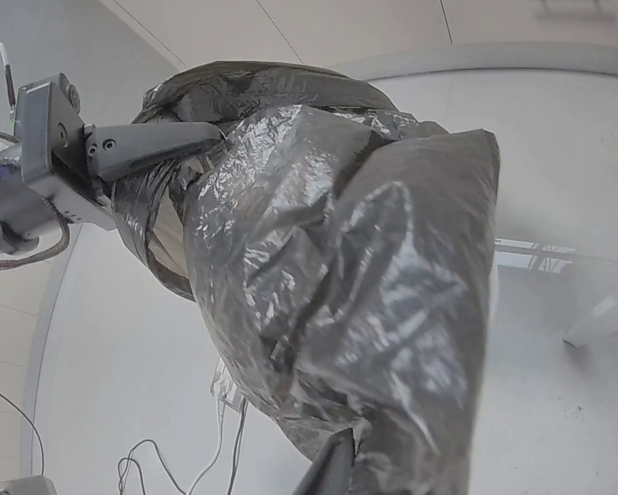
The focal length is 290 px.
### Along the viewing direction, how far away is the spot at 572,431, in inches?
10.0 in

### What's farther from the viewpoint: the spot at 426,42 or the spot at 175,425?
the spot at 175,425

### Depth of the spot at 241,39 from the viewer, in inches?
27.0 in

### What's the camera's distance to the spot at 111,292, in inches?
44.8 in

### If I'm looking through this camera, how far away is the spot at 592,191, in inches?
14.0 in

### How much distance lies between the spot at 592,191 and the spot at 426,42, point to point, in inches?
17.6 in

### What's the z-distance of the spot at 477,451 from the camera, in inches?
12.7 in

